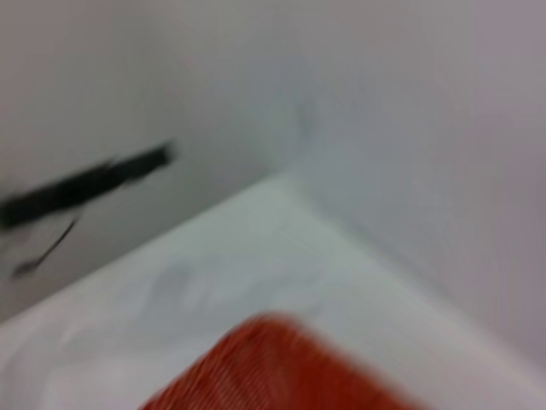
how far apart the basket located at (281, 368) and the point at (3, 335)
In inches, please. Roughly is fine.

15 inches.

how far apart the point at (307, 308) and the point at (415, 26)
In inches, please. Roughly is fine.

11 inches.

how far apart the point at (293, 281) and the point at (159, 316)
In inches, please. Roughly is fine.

6 inches.

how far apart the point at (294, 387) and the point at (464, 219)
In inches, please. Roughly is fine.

8 inches.

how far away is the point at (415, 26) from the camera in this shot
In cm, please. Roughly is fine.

38 centimeters.

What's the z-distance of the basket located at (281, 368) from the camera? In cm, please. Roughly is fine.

42 centimeters.

